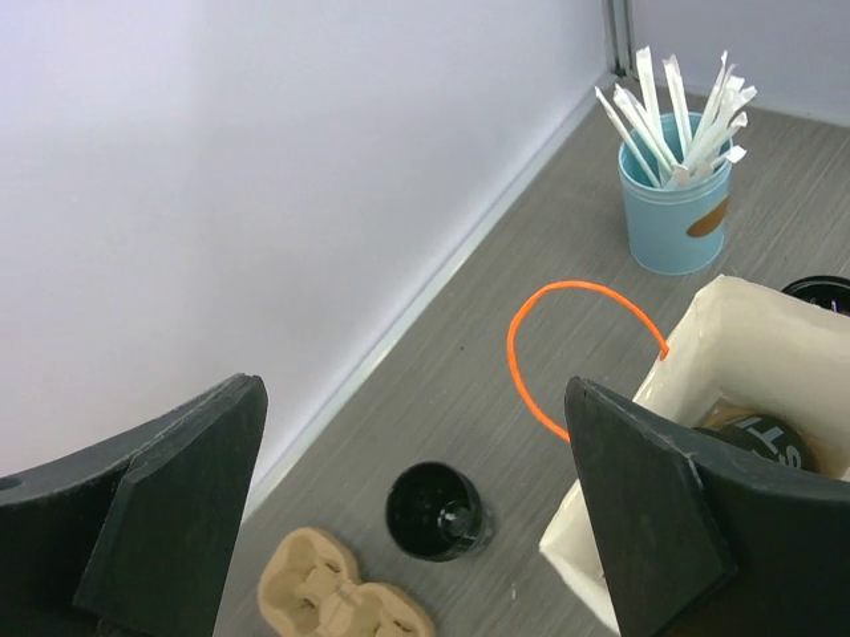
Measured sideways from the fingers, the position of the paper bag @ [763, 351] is 9.4 in to the right.
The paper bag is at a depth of 14.1 in.
